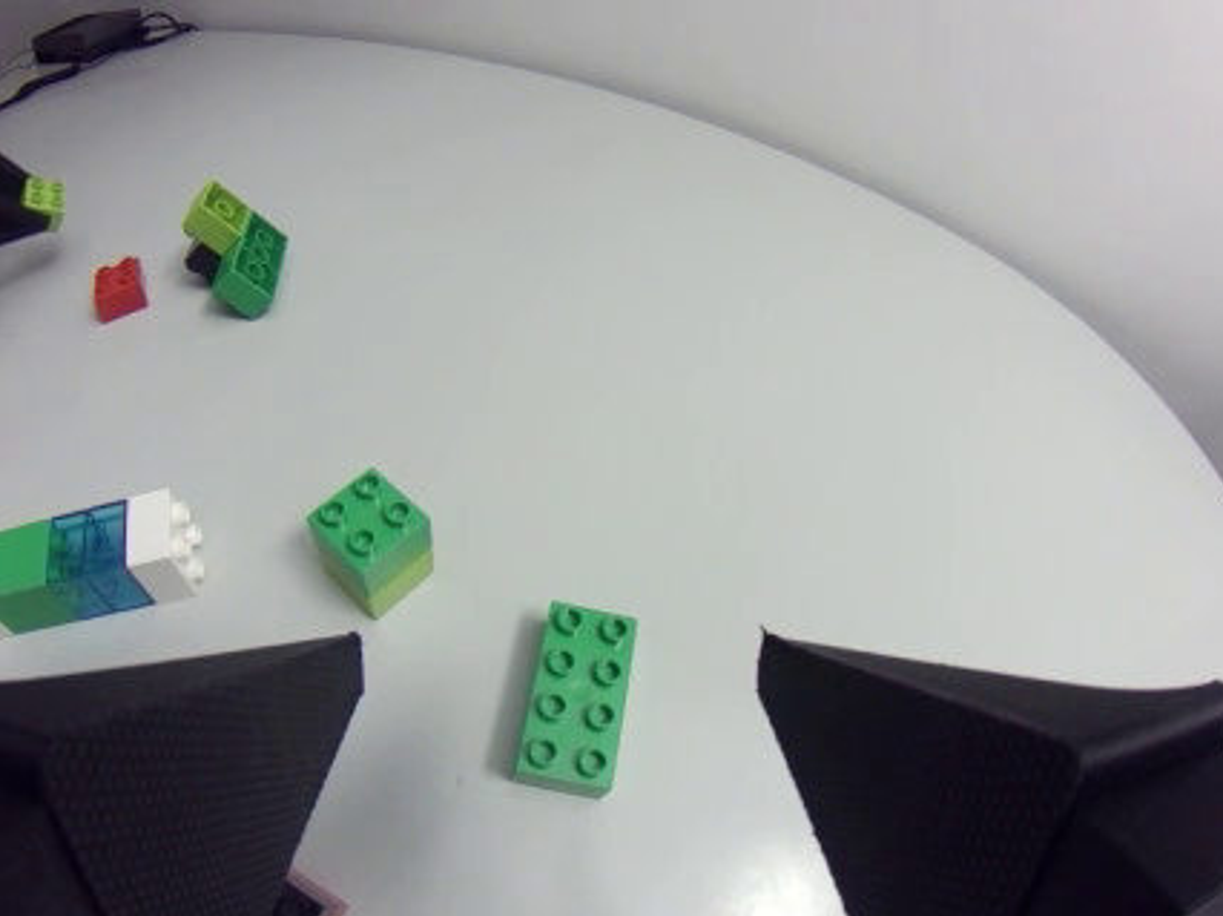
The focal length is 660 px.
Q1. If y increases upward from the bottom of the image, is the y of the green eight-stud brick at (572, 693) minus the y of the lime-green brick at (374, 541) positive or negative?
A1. negative

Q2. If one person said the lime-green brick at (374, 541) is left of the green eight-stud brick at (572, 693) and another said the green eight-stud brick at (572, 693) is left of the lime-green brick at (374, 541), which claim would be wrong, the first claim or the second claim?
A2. the second claim

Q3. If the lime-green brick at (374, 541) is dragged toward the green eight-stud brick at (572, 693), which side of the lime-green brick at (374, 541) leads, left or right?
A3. right

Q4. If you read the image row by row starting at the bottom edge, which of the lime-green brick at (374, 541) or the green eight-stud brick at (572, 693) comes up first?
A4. the green eight-stud brick

